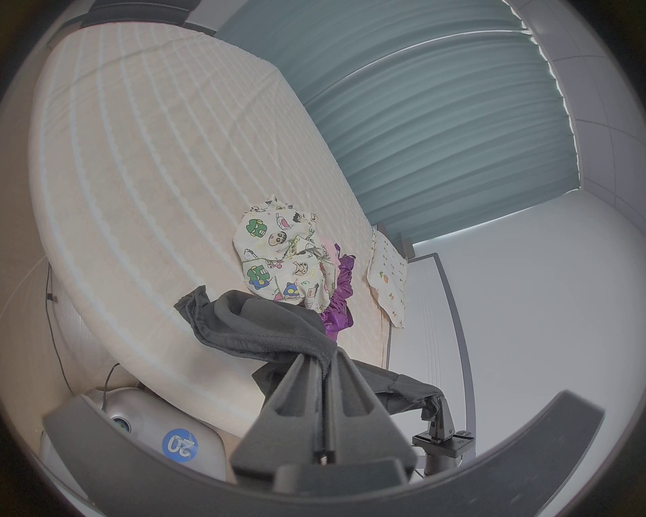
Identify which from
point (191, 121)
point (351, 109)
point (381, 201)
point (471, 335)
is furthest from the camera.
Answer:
point (381, 201)

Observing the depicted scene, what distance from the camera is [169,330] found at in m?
0.210

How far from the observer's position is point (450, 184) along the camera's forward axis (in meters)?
1.280

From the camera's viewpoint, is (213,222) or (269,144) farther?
(269,144)

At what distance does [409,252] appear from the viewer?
1.567 metres

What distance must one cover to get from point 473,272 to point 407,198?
88.3 centimetres

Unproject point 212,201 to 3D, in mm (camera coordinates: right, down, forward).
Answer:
(-241, -125, 337)

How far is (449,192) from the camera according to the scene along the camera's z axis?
4.352ft

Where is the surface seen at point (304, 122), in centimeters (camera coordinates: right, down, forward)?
(-11.1, -86.8, 93.7)

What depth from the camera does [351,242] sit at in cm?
93.3

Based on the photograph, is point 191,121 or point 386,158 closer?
point 191,121

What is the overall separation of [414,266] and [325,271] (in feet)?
3.983

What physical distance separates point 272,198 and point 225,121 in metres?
0.298

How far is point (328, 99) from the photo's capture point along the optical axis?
1192mm

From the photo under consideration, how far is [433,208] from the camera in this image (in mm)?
1472

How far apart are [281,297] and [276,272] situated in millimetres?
57

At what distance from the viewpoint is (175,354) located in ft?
0.667

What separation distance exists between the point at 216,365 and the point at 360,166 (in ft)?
5.542

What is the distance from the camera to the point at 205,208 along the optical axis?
0.319 meters

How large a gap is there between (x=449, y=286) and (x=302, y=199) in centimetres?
111.1

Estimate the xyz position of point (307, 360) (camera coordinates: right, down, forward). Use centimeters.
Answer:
(-0.7, 4.9, 7.7)

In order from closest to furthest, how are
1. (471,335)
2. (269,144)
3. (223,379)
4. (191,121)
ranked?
(223,379)
(191,121)
(269,144)
(471,335)

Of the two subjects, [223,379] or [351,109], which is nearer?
[223,379]
